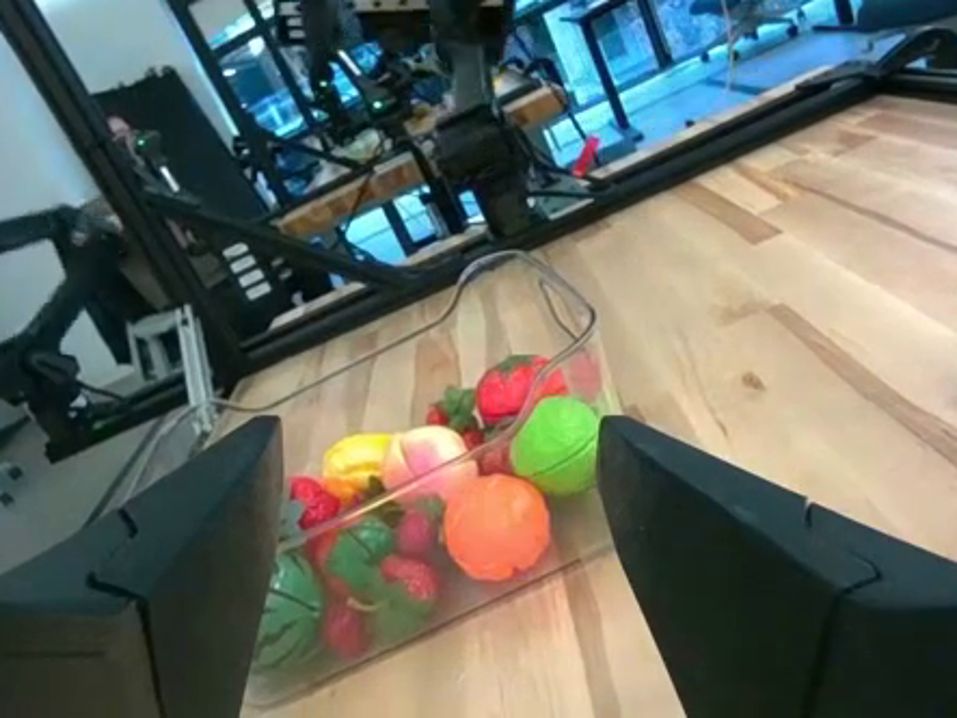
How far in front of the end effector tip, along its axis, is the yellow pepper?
232 millimetres
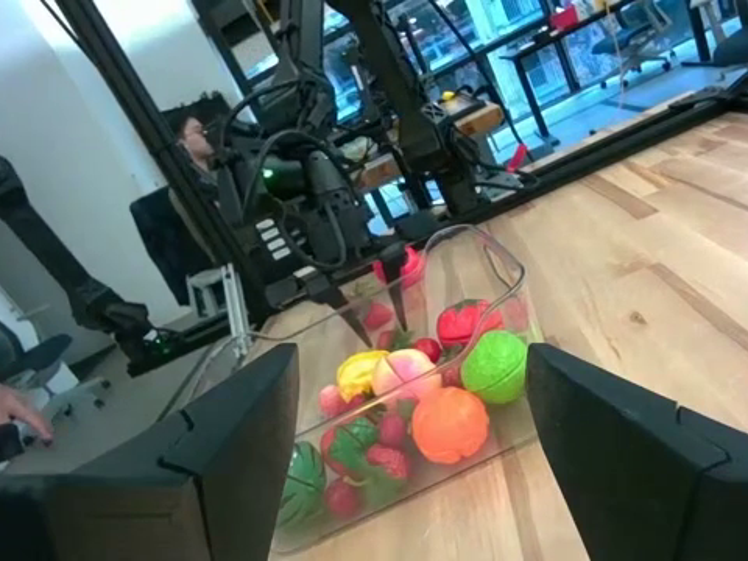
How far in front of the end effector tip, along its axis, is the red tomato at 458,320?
248 millimetres
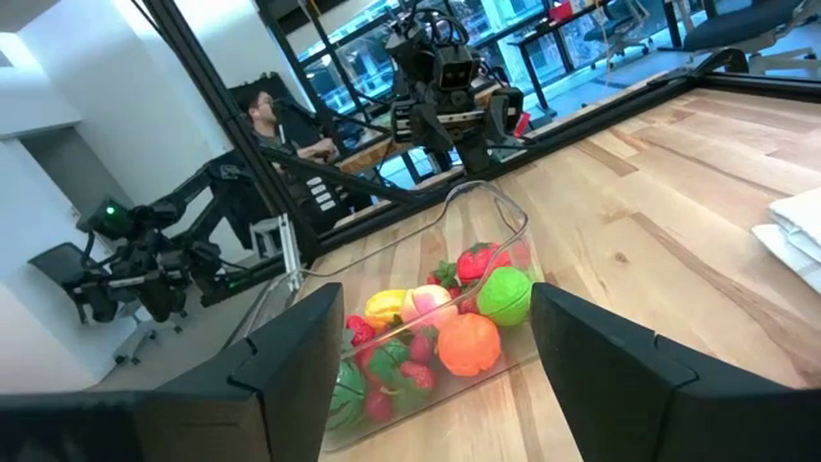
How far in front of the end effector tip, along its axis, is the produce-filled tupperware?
166 millimetres
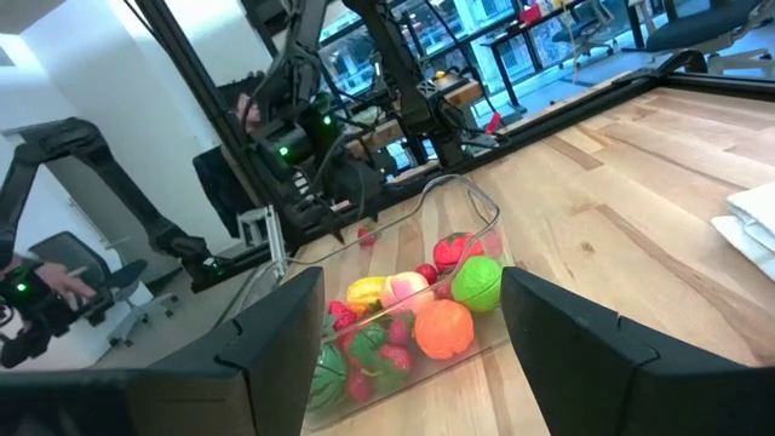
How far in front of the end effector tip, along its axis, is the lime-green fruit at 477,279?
175 millimetres
